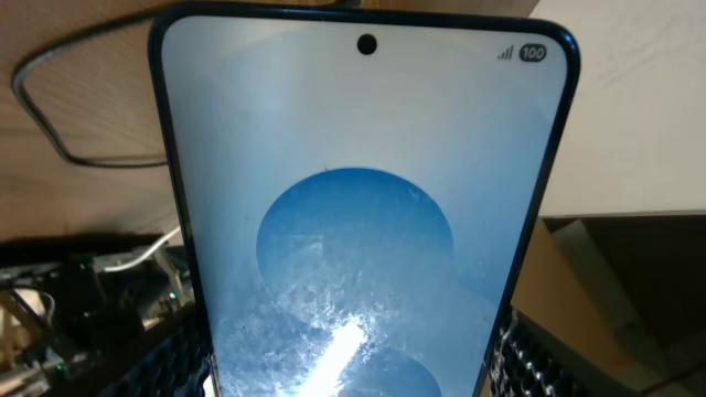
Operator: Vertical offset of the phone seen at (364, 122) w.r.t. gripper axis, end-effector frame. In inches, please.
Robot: Approximately 2.2 inches up.
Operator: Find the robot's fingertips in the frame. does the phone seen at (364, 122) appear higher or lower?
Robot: The phone seen at (364, 122) is higher in the frame.
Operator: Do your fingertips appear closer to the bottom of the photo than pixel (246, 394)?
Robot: No.
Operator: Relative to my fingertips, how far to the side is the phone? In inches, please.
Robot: Approximately 0.1 inches to the right.
